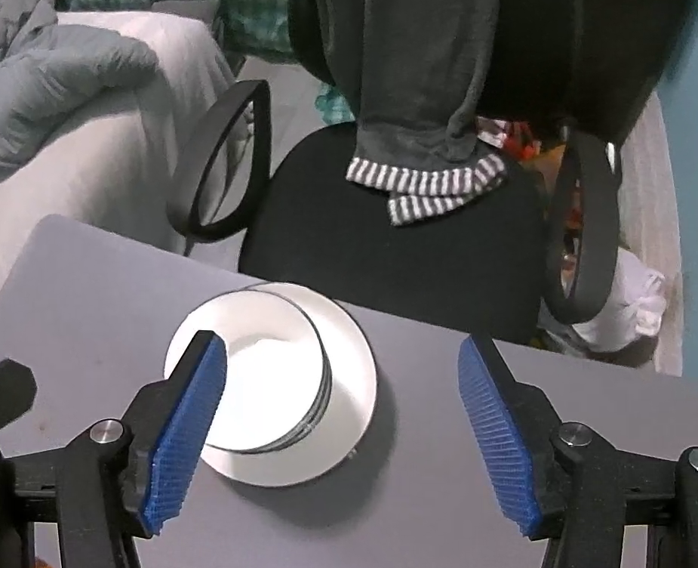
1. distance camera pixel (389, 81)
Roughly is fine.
667 mm
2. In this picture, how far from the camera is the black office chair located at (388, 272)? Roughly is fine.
677 mm
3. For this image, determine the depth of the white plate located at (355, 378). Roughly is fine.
350 mm
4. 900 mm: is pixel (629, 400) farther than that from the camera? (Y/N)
N
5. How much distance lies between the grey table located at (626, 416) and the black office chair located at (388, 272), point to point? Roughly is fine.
399 mm
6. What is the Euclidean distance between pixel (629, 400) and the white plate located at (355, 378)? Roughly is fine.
259 mm
